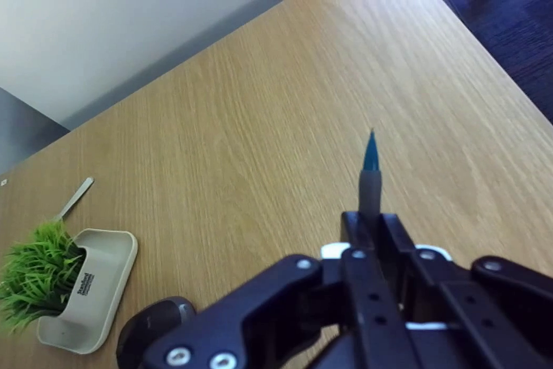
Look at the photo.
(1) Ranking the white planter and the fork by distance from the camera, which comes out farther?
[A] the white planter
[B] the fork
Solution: B
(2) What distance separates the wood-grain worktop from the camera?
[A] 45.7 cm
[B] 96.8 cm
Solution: A
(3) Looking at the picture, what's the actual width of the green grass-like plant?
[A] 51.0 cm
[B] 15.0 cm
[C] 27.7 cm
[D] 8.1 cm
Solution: D
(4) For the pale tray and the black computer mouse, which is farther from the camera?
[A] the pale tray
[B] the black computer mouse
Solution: A
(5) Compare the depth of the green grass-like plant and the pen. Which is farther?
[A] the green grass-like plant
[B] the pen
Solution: A
